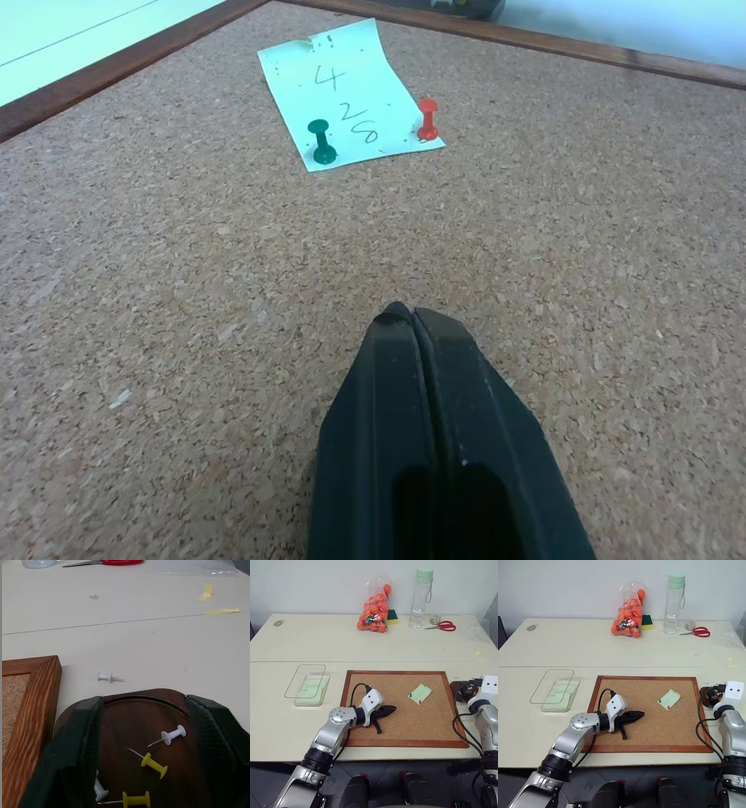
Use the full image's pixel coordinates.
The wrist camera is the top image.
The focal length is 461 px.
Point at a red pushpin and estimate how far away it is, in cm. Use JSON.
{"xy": [428, 120], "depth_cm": 15.9}
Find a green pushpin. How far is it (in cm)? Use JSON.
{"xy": [321, 140], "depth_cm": 15.1}
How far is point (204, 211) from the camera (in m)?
0.134
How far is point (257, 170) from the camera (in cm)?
14.9
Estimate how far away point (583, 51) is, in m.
0.217
